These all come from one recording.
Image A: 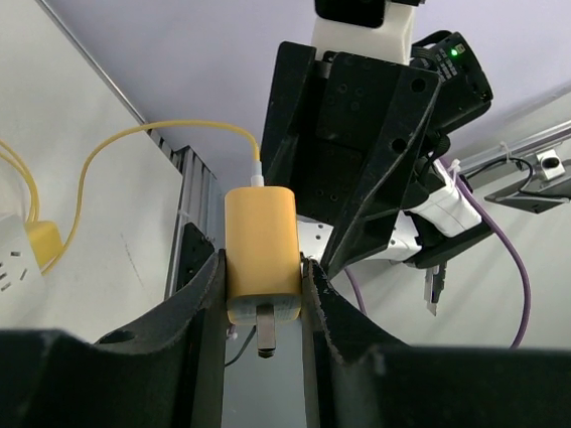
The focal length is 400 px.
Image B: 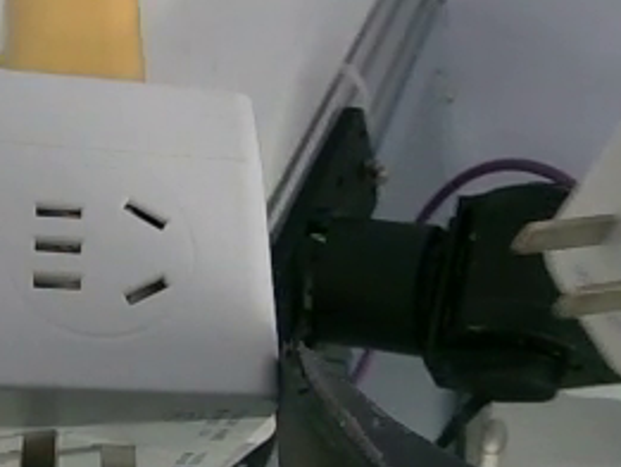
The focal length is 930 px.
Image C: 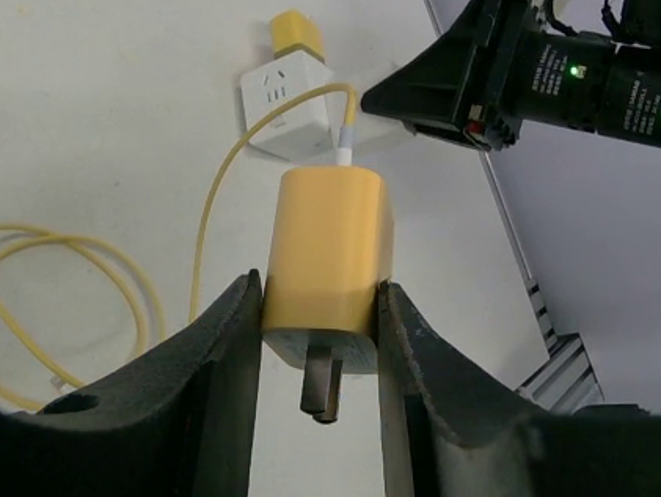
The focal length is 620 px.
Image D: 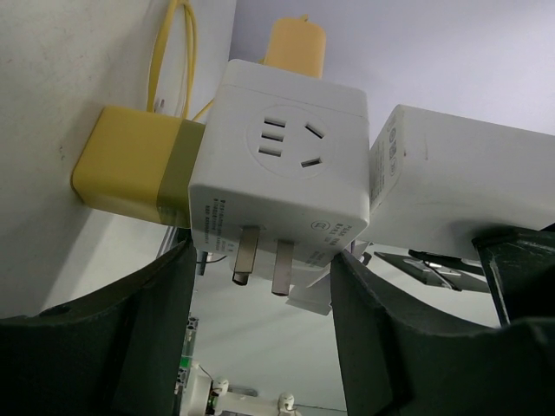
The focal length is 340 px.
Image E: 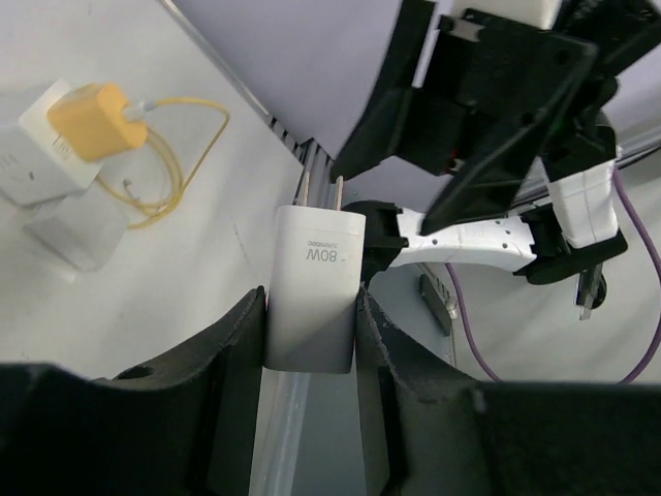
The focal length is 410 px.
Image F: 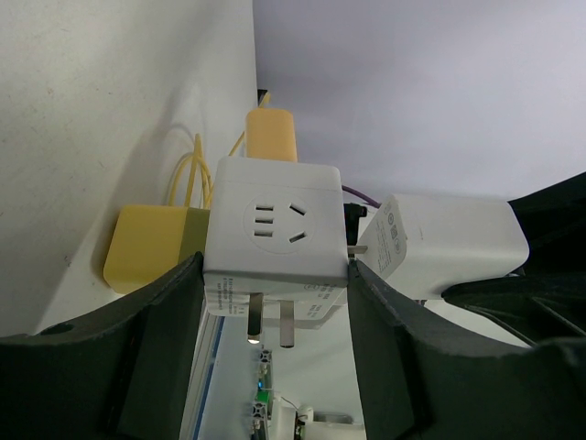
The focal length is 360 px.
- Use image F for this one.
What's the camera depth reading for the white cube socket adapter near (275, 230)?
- It's about 14.8 centimetres away.
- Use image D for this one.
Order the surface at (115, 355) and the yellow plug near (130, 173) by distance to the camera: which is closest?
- The surface at (115, 355) is nearer.
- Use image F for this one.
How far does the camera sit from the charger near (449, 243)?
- The charger near (449, 243) sits about 14.2 centimetres away.
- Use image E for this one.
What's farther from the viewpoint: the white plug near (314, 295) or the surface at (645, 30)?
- The surface at (645, 30) is further away.
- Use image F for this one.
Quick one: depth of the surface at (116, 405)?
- That's 7.3 centimetres.
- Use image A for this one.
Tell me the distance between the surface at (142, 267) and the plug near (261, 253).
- Just about 36.6 centimetres.
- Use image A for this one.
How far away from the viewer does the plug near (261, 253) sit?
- Roughly 13.7 centimetres from the viewpoint.
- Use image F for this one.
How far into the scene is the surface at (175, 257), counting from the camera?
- I'd say 16.5 centimetres.
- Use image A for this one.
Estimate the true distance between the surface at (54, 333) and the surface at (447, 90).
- ~29.2 centimetres
